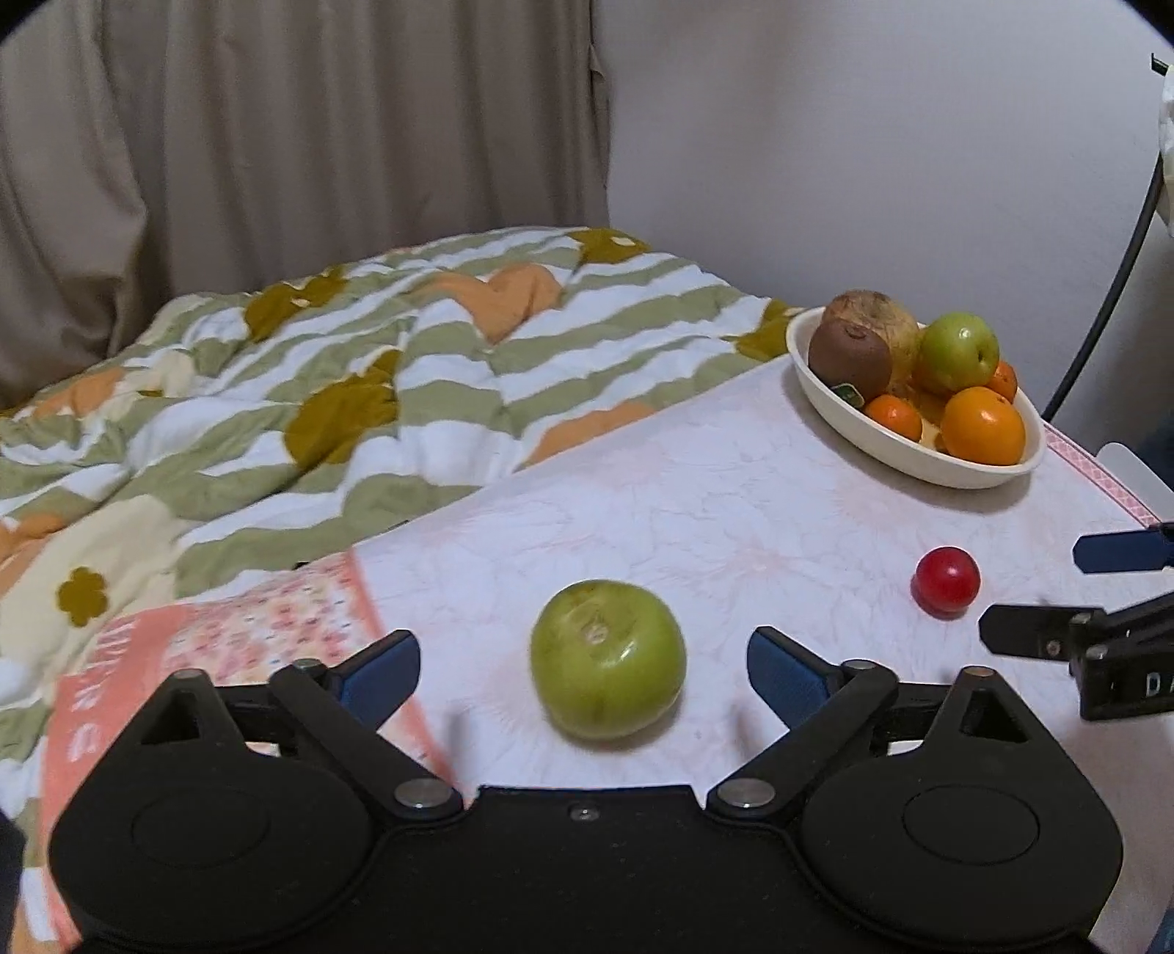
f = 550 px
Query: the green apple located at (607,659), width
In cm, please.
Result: 4.9
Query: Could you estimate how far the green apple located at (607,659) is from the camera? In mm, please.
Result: 157
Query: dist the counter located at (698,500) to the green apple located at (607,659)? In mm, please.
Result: 129
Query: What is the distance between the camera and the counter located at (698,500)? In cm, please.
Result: 26.6
